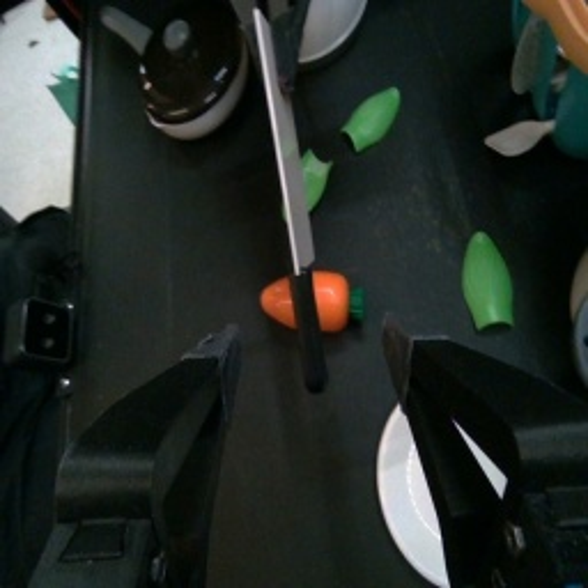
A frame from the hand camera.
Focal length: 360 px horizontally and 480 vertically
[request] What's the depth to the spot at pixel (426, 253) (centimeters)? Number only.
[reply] 31.2
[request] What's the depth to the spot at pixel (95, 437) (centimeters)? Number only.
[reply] 7.7
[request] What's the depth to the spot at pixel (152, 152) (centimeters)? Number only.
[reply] 45.1
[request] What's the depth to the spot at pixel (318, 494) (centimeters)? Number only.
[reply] 28.4
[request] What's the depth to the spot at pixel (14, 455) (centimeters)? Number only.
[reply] 37.2
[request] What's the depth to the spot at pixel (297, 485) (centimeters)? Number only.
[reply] 29.1
